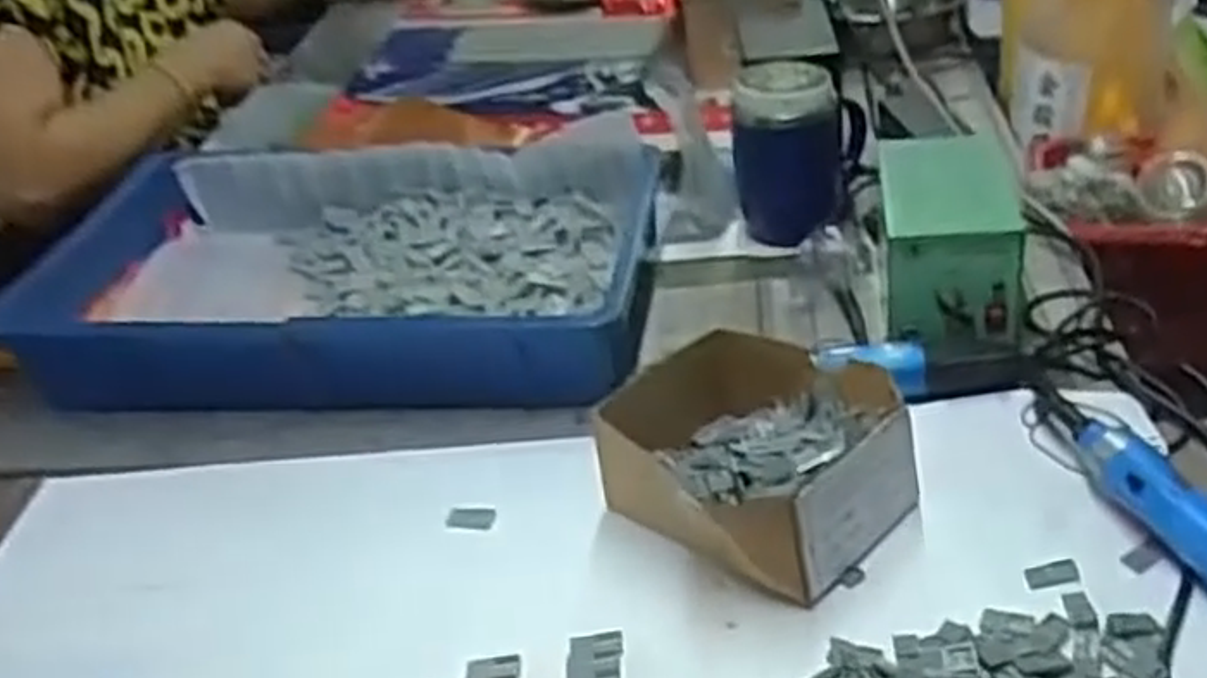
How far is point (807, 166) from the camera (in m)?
0.895
